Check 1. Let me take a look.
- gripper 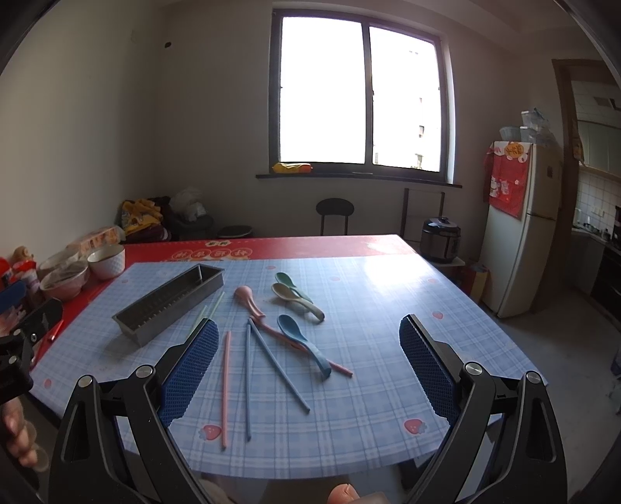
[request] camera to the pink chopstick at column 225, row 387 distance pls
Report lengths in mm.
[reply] 287 millimeters
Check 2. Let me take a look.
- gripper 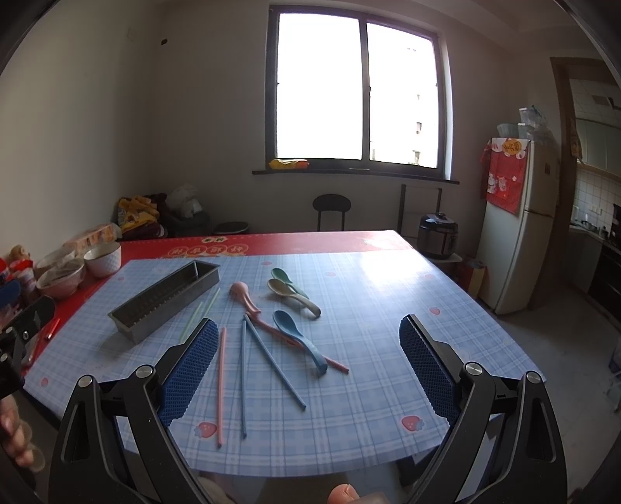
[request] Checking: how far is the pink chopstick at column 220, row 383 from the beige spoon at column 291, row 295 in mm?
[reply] 250 millimeters
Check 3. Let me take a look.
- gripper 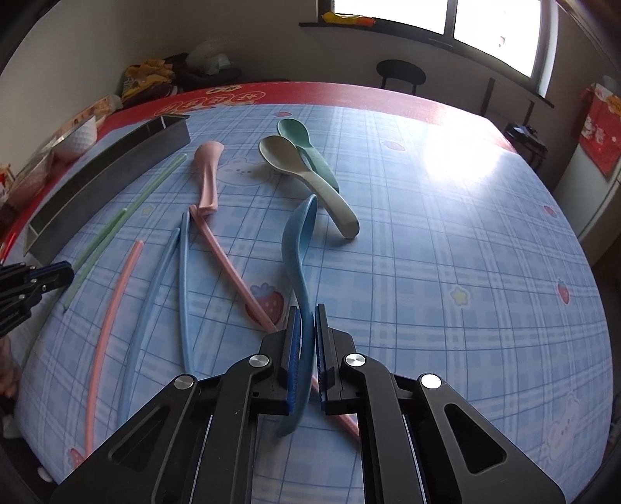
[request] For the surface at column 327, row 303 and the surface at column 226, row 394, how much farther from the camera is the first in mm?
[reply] 86 millimeters
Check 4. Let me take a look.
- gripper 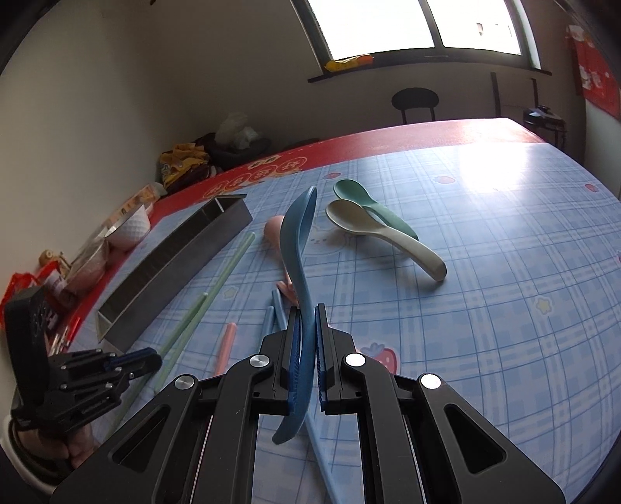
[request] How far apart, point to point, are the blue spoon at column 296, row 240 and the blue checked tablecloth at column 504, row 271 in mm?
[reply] 166 millimeters
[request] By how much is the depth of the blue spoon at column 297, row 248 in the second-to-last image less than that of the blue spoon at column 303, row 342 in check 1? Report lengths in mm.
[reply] 246 millimeters
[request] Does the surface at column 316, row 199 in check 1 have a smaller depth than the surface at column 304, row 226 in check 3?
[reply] Nope
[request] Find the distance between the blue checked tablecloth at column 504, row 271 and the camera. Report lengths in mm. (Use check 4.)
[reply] 143 millimeters
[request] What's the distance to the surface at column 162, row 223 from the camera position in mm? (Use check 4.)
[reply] 543 millimeters
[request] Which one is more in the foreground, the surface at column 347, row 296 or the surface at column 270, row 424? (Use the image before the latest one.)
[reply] The surface at column 270, row 424
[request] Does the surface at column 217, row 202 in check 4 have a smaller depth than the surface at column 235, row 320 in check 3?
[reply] Nope
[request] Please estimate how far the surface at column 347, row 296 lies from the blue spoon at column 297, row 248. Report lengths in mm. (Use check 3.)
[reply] 49 millimeters
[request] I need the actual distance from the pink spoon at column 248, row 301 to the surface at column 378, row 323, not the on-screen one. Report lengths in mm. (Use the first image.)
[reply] 268 millimeters
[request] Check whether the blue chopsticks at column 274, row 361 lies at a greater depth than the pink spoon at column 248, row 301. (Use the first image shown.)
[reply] Nope
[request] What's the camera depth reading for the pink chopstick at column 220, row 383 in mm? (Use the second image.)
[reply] 286 millimeters
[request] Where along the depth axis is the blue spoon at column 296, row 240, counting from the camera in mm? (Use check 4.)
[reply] 121 millimeters
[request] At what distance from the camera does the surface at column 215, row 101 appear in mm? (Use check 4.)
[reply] 1134 millimeters
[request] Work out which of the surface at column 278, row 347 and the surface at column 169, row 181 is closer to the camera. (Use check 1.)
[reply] The surface at column 278, row 347
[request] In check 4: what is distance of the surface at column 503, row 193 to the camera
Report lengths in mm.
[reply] 206 millimeters
